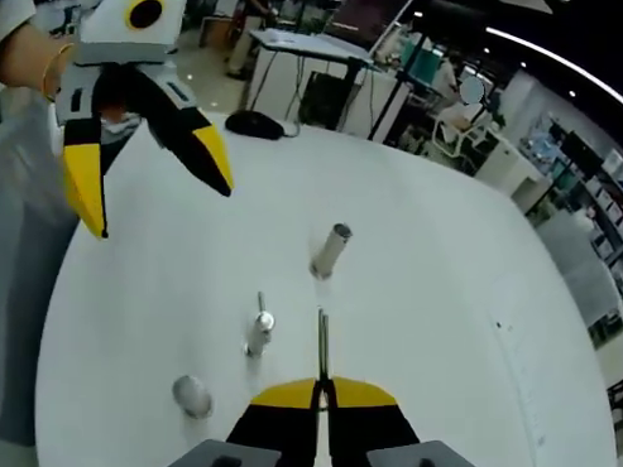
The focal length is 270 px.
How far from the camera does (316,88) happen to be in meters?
2.267

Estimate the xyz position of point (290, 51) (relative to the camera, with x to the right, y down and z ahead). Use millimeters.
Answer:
(-47, -396, 481)

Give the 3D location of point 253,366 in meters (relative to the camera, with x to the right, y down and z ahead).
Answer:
(-0.050, 0.111, 0.202)

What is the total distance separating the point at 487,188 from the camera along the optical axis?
2.496 feet

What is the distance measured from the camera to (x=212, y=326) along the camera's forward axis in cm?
21.6

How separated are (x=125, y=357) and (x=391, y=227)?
38.0 cm

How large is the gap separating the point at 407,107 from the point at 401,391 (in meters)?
2.255

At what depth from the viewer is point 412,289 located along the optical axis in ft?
1.061

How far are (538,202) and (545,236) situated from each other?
3068 mm

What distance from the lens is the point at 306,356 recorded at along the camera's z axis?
22.3cm

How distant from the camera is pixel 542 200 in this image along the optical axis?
269.4 cm

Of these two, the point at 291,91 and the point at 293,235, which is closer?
the point at 293,235

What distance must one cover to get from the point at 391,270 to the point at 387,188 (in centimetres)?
20.0

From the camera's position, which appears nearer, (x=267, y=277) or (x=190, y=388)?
(x=190, y=388)

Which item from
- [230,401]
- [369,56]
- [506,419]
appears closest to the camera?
[230,401]

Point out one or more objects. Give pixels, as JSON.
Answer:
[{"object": "cotter pin", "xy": [322, 343]}]

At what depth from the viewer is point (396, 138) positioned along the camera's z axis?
220.8 cm

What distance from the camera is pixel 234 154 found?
16.08 inches
